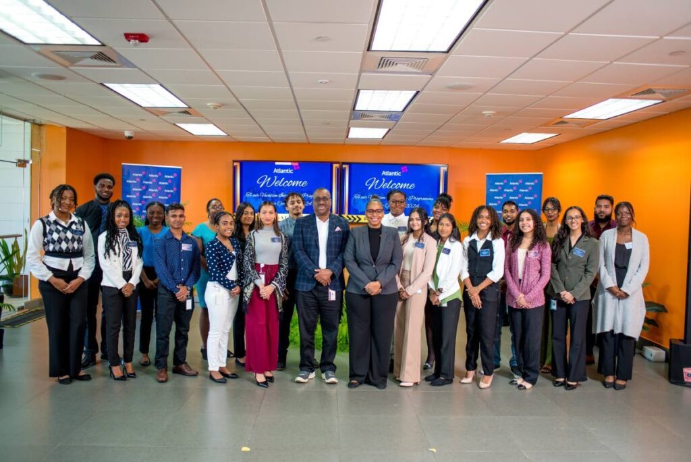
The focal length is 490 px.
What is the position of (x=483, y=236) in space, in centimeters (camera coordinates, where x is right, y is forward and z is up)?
(129, 458, -5)

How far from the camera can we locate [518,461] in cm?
319

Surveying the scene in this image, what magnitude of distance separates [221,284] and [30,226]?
5502 mm

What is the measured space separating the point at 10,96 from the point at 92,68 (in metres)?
2.14

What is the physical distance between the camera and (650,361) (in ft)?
18.4

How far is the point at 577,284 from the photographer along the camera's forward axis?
4.48 meters

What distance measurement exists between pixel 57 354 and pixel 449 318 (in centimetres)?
354

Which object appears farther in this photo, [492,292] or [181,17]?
[492,292]

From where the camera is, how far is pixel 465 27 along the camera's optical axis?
3590 mm

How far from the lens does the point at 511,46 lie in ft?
12.8

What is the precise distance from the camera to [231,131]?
8.69m

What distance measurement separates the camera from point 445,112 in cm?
662

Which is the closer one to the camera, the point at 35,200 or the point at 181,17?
the point at 181,17

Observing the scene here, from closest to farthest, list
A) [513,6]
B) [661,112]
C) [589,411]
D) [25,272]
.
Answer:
[513,6] → [589,411] → [661,112] → [25,272]

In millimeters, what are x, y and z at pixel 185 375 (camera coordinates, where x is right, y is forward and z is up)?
(-1520, 4648, -1373)

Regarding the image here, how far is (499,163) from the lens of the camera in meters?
10.4

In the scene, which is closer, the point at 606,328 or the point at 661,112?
the point at 606,328

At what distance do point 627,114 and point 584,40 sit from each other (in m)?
3.24

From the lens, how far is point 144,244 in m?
4.84

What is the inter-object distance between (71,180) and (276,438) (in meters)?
7.10

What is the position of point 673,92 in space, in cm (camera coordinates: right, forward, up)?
(353, 527, 149)

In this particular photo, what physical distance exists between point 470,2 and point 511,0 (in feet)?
0.85

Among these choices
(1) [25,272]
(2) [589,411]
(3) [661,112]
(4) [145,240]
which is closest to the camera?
(2) [589,411]
